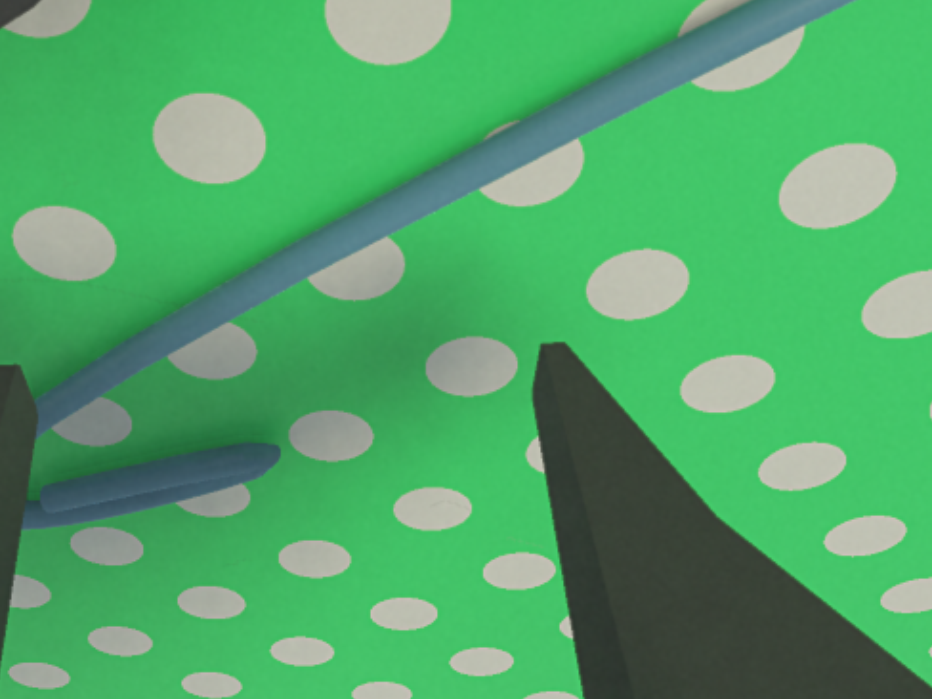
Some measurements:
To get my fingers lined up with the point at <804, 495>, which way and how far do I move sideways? right 0.089 m
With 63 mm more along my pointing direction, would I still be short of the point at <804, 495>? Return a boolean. false
